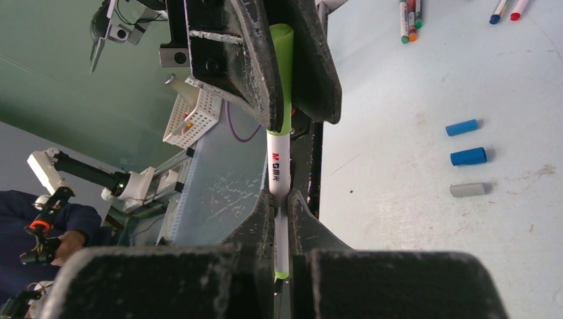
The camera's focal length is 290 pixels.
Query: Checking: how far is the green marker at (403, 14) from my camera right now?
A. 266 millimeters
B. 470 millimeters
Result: B. 470 millimeters
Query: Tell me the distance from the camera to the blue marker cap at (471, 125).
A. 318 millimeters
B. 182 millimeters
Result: A. 318 millimeters
